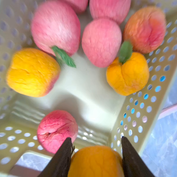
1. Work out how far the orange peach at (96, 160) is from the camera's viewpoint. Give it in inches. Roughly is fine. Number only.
3
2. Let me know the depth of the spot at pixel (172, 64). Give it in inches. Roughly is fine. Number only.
5
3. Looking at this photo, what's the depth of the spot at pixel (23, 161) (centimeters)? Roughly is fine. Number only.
21
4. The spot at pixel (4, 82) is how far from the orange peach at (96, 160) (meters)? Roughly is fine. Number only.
0.15
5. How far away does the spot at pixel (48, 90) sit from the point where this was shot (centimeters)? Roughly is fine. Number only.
15
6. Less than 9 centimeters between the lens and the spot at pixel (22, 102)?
no
